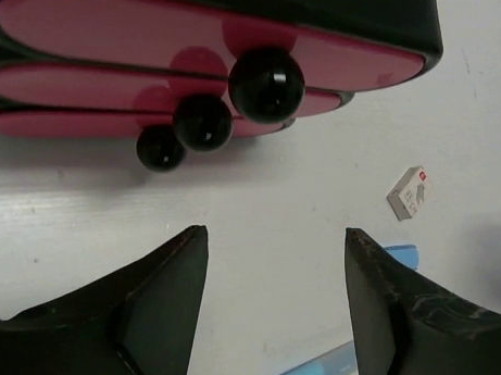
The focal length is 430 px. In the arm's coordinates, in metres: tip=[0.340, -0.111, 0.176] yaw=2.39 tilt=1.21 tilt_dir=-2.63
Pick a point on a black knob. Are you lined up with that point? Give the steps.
Black knob: at (267, 80)
Spot straight below the gripper: (126, 256)
Offset right in the picture ~ -0.003 m
Offset up in the picture ~ 0.059 m
Picture right, in the arm's axes = (cos(yaw), sin(yaw)) = (cos(2.39), sin(2.39)) = (-0.731, 0.683)
Picture up, in the arm's axes = (-sin(yaw), cos(yaw)) = (-0.683, -0.731)
Move = offset right * picture right + offset up * picture up = -0.003 * (-0.731, 0.683) + 0.059 * (-0.683, -0.731) = (-0.038, -0.045) m
Goal = tip + move = (0.340, -0.111) + (-0.038, -0.045) = (0.302, -0.156) m
Length of the move = sqrt((-0.038)**2 + (-0.045)**2) = 0.059 m
Lined up (within 0.02 m)? 0.059 >= 0.02, so no
